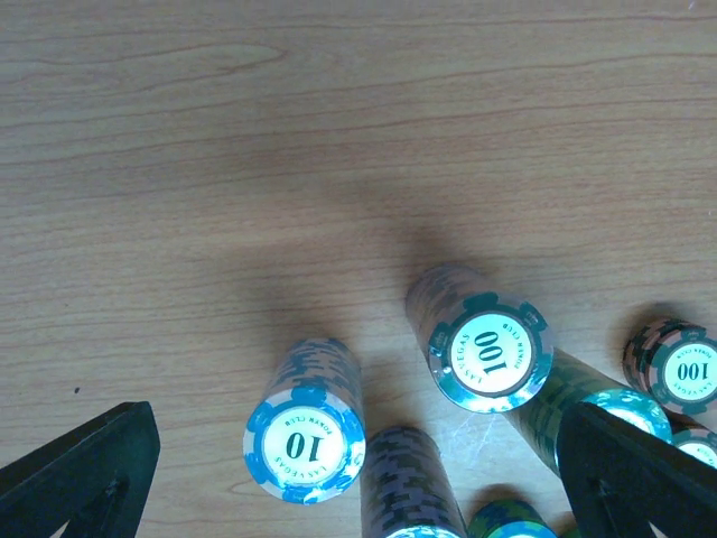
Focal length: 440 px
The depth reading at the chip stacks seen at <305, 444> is 14.0 cm.
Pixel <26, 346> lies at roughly 20.6 cm from the camera.
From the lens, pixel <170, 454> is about 21.2 cm away.
